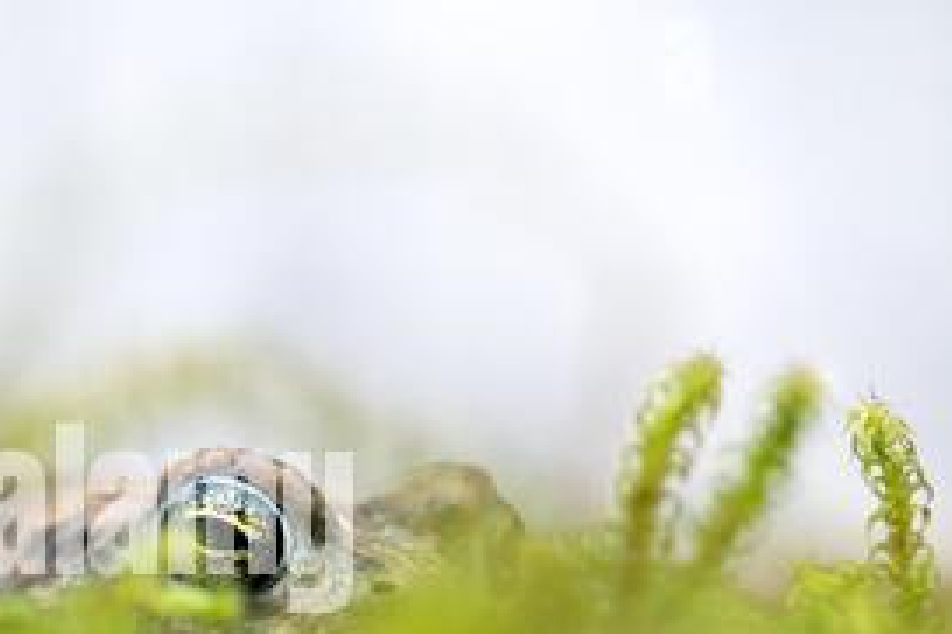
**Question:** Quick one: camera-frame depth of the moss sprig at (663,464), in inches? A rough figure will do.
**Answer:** Roughly 7 in

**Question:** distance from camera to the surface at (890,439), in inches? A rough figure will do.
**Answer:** Roughly 7 in

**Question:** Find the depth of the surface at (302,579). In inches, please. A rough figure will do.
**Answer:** Roughly 7 in

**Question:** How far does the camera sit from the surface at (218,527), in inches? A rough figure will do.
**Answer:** Roughly 7 in

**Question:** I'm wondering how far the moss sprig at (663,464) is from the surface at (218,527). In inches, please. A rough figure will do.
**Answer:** Roughly 1 in

